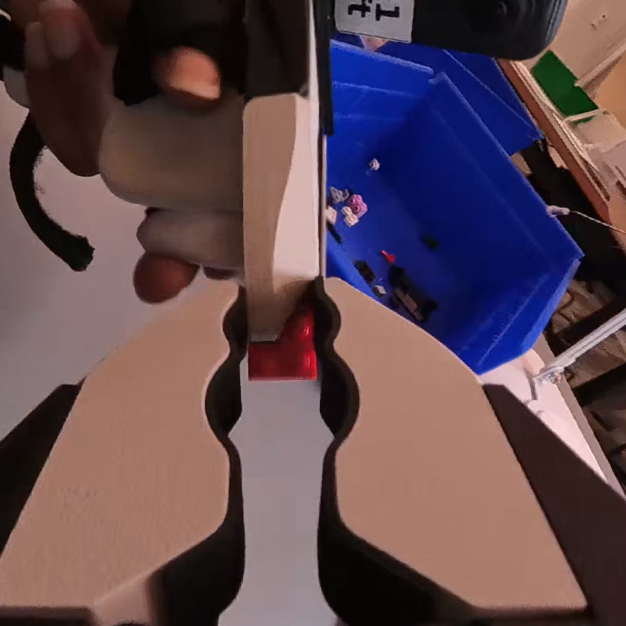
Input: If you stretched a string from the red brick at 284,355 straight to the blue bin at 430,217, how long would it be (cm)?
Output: The distance is about 47.4 cm.
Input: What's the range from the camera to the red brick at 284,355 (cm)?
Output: 13.6 cm from the camera.
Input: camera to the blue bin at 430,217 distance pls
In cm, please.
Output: 58.3 cm from the camera.
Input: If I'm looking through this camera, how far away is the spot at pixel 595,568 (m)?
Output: Roughly 0.068 m.
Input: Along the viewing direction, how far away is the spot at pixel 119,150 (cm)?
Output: That's 14.6 cm.
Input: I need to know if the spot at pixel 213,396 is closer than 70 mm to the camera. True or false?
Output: false
